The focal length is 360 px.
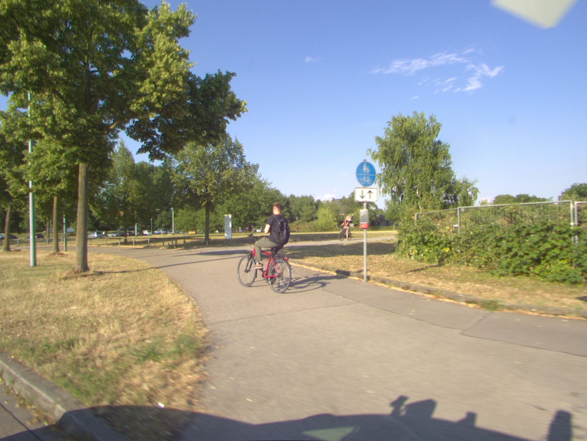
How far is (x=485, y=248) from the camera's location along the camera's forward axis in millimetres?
11436

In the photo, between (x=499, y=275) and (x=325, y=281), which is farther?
(x=499, y=275)

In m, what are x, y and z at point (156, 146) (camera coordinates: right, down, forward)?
(-5.02, -2.59, 13.07)

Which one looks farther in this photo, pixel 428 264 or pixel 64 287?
pixel 428 264

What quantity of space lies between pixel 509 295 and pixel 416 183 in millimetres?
26842

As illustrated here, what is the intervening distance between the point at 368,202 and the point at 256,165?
56.8ft

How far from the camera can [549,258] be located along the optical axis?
940 centimetres

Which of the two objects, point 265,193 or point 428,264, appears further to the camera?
point 265,193

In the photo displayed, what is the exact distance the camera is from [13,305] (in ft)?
21.8

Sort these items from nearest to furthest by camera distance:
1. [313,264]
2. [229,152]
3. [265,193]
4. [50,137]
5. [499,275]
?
[50,137] → [499,275] → [313,264] → [229,152] → [265,193]

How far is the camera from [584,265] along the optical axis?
838 centimetres

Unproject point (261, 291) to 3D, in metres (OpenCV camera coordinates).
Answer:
(-0.70, 1.50, 7.92)

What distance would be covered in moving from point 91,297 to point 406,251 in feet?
38.4

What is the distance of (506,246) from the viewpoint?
392 inches

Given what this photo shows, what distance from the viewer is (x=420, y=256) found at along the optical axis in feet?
45.3

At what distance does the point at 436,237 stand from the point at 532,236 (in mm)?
3635

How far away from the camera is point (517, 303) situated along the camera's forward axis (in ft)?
20.0

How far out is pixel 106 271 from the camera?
11605 millimetres

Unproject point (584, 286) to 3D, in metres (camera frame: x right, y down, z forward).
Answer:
(6.43, 1.40, 8.14)

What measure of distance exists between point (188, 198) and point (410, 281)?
2114cm

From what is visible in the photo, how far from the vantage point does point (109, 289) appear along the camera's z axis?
8696 mm

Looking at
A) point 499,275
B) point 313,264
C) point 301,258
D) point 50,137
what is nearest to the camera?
point 50,137

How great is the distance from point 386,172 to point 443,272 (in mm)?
26205
